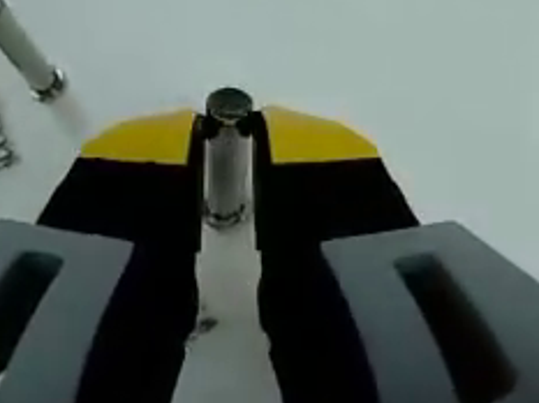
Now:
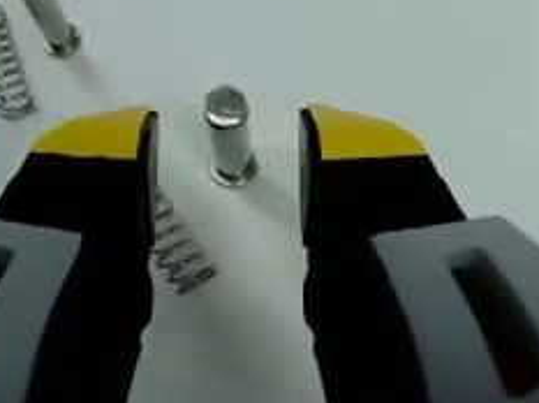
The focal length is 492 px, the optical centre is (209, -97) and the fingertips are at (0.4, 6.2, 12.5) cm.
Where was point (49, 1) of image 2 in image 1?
[26, 47]
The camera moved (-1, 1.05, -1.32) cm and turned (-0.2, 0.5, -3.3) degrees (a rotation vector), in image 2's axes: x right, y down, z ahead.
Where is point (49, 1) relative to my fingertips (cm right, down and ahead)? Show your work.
In image 1: (26, 47)
Lens distortion: too large to triangulate
Depth by eye ≈ 17.6 cm
Right of the camera ≈ -6.0 cm
Down from the camera ≈ 3.7 cm
Offset = (right, down, depth) - fingertips = (-6.0, 3.7, 17.6) - (0.4, 6.2, 12.5) = (-6.4, -2.5, 5.1) cm
If I closed now, would that point be between the fingertips? no
